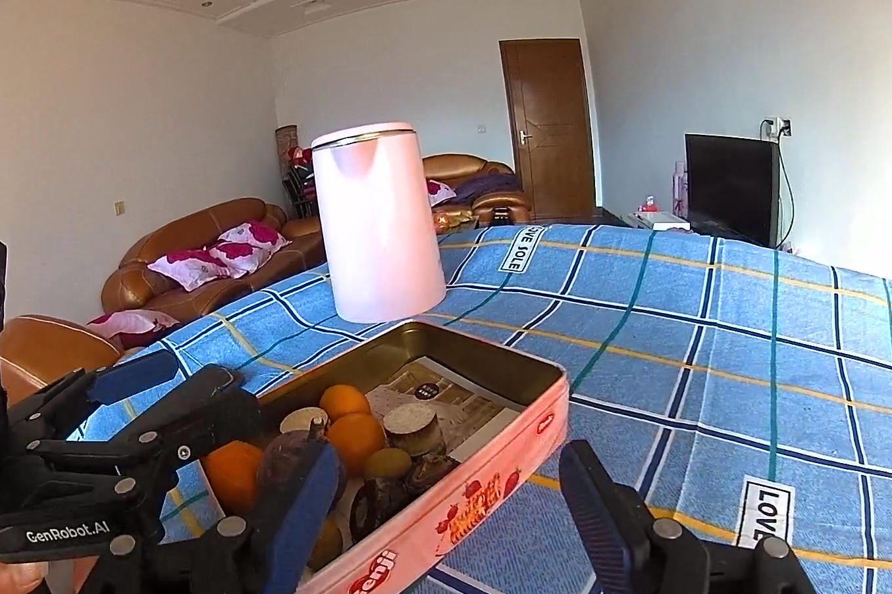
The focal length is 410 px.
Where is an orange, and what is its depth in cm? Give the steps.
Pixel: (341, 398)
Endpoints: (319, 407), (364, 396)
Apparent size = sqrt((364 - 319)^2 + (407 - 396)^2) = 46 px
True size: about 3.2 cm
Distance = focal length * true size / apparent size = 410 * 3.2 / 46 = 28.5 cm
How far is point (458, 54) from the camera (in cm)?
349.8
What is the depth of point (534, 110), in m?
3.751
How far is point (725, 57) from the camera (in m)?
1.250
